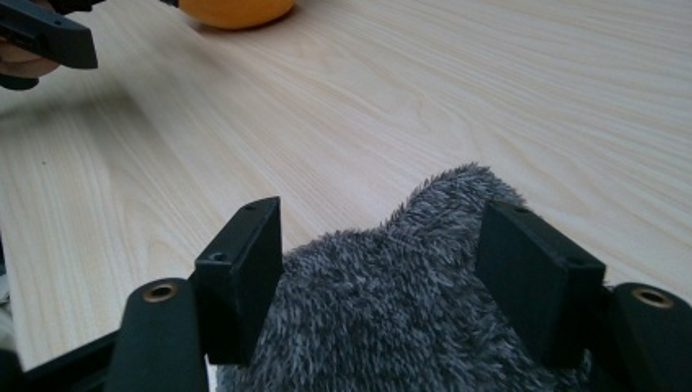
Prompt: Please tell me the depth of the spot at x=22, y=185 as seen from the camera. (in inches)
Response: Roughly 9.2 in

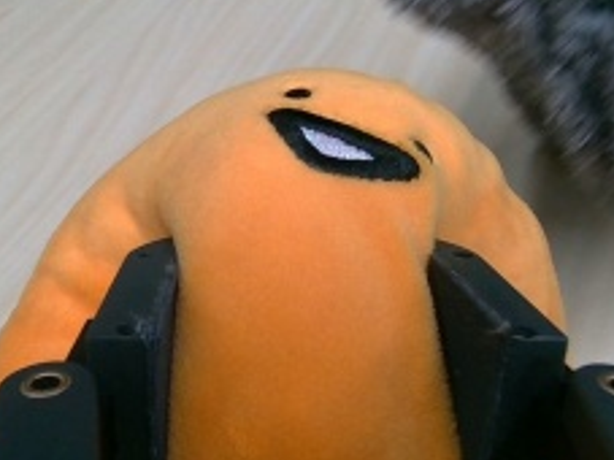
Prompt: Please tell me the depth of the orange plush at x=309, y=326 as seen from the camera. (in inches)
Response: Roughly 3.4 in

